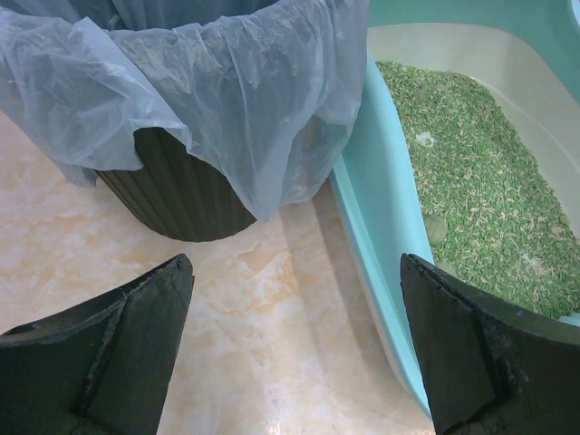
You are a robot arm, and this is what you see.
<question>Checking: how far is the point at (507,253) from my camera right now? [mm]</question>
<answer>411</answer>
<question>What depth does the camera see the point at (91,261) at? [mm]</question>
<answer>373</answer>
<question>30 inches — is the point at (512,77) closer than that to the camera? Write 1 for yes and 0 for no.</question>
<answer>1</answer>
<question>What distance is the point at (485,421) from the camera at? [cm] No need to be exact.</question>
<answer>8</answer>
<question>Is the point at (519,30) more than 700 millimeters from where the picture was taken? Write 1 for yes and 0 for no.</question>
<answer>0</answer>
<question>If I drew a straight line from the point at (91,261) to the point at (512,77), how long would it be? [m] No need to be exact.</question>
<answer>0.59</answer>
